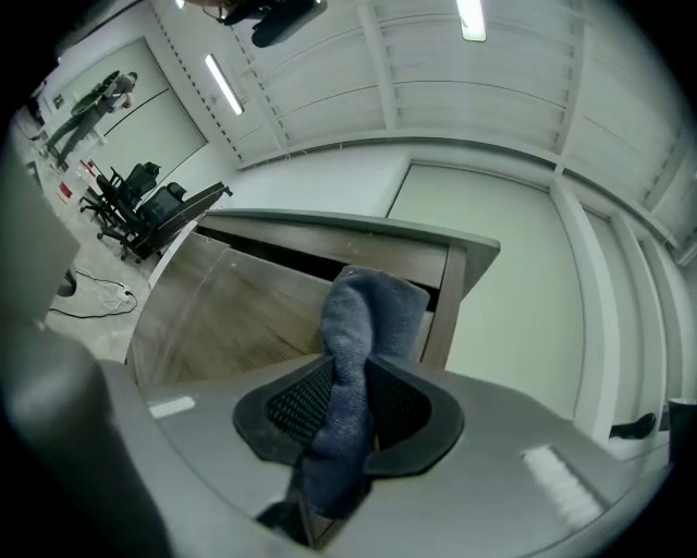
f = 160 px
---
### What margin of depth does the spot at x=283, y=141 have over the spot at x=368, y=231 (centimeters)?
187.5cm farther.

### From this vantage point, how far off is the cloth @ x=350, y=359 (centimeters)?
Estimated at 9.9cm.

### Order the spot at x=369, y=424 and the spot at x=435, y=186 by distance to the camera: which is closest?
The spot at x=369, y=424 is the nearer one.

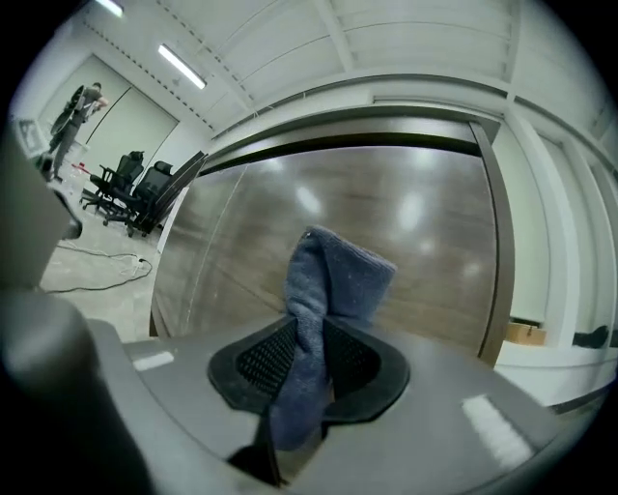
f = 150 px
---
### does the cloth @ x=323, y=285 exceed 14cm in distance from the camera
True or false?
false

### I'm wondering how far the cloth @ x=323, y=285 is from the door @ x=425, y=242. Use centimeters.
About 8.4cm apart.

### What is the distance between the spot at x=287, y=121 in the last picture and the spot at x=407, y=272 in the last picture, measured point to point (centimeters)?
Somewhere around 31.8cm.

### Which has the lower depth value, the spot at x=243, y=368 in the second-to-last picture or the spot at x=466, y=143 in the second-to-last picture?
The spot at x=243, y=368 in the second-to-last picture sits closer.

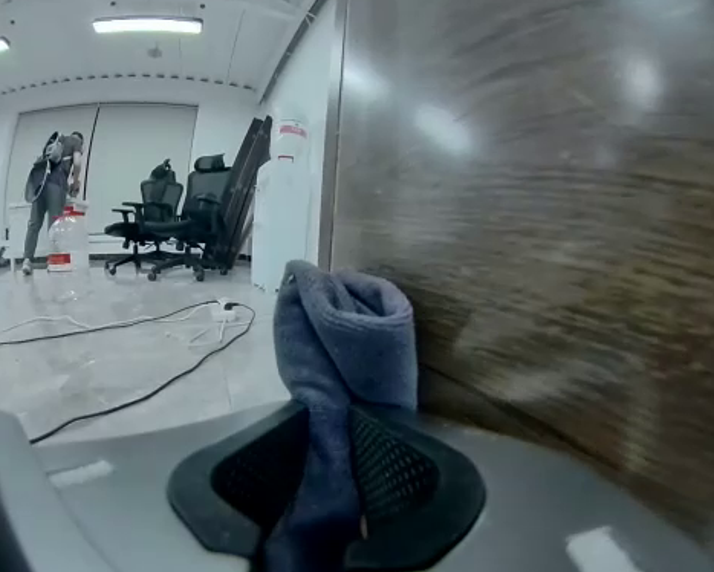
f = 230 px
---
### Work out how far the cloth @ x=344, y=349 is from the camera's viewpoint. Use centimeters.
Somewhere near 9.4cm.

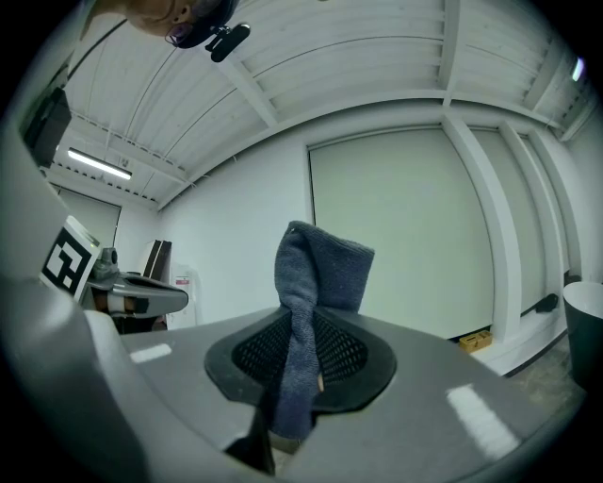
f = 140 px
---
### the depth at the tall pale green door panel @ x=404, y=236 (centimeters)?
It's roughly 96.6cm from the lens.

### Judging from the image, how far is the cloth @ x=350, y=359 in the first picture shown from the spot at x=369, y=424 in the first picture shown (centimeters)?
Just about 5.1cm.

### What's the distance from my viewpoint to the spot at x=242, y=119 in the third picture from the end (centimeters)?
About 207.2cm from the camera.

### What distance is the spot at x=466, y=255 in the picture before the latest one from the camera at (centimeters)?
About 6.9cm from the camera.

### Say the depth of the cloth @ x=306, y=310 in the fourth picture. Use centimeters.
That's 9.6cm.

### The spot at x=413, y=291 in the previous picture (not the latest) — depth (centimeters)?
About 9.4cm.

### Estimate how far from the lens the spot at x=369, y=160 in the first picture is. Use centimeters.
Around 143.6cm.

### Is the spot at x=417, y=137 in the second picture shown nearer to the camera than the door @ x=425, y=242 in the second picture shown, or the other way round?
The door @ x=425, y=242 in the second picture shown is in front.

